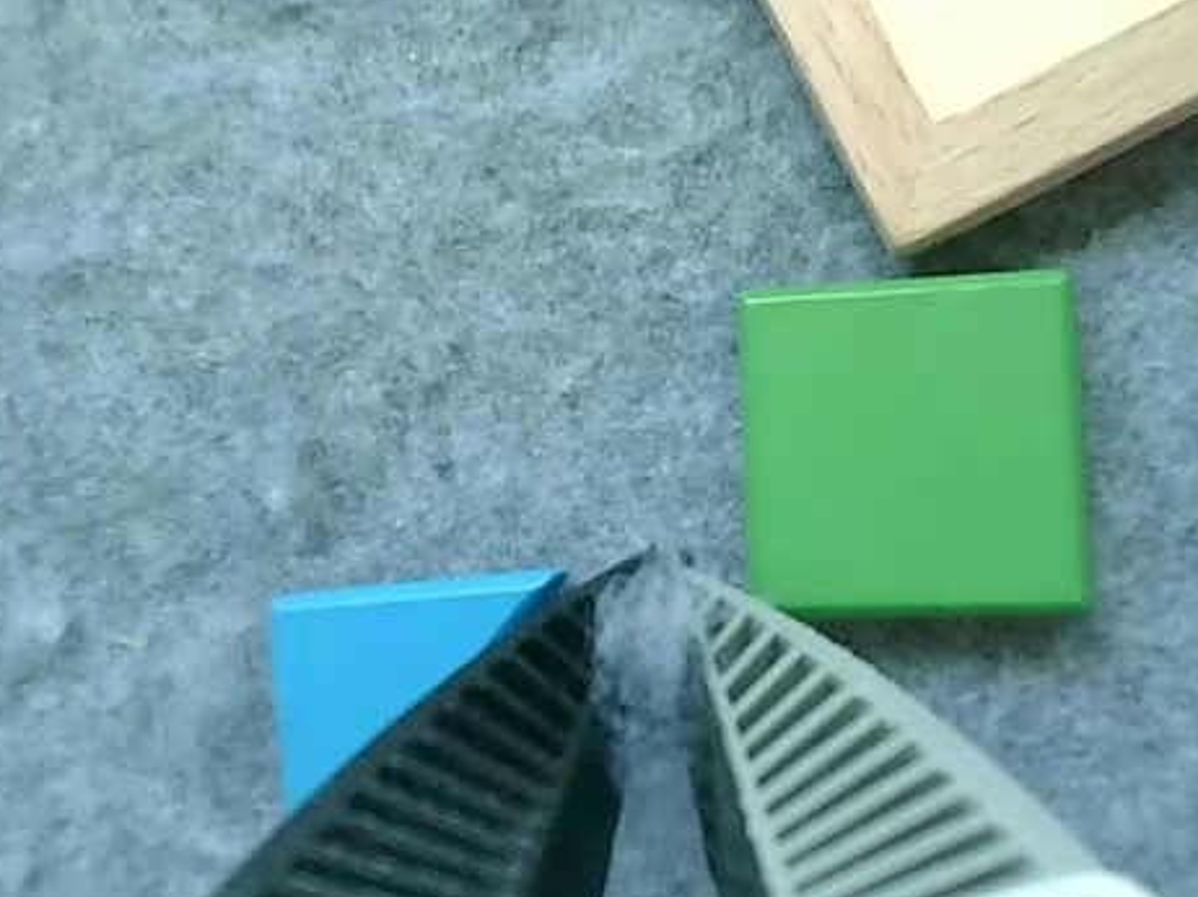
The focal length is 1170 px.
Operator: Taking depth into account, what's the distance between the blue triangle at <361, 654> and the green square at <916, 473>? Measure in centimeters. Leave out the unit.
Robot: 6.4
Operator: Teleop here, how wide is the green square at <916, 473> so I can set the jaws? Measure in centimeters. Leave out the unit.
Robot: 3.4
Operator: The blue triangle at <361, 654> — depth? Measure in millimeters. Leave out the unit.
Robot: 129
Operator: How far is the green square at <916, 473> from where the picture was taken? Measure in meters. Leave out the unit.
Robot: 0.120
